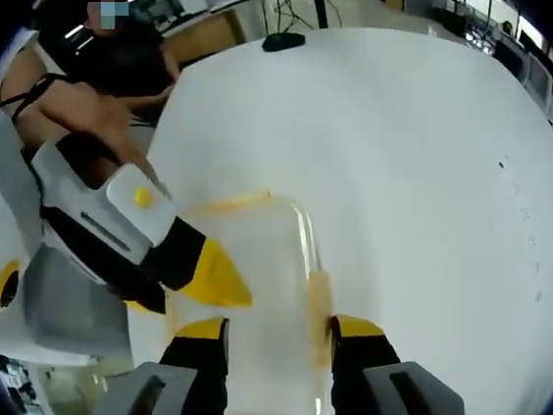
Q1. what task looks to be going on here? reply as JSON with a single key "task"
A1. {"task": "handling a clear plastic container or lid on a white table with two grippers"}

Q2. How far off is the surface at (138,299) from whoever took this picture? I need it in centimetres. Round it.
A2. approx. 11 centimeters

Q3. Where along the depth axis is the spot at (264,273), counting from the camera? I need it in centimetres. Round it.
A3. approx. 20 centimeters

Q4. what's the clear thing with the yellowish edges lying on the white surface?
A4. a clear plastic container or lid

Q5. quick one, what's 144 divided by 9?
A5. 144 divided by 9 is 16.

Q6. So how far away from us is the surface at (383,192) in this picture? I need it in centimetres. Round it.
A6. approx. 20 centimeters

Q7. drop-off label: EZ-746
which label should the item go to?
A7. EZ-746

Q8. What's the depth to the surface at (251,229)? I need it in centimetres. Round it.
A8. approx. 22 centimeters

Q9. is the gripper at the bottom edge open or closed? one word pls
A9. Open

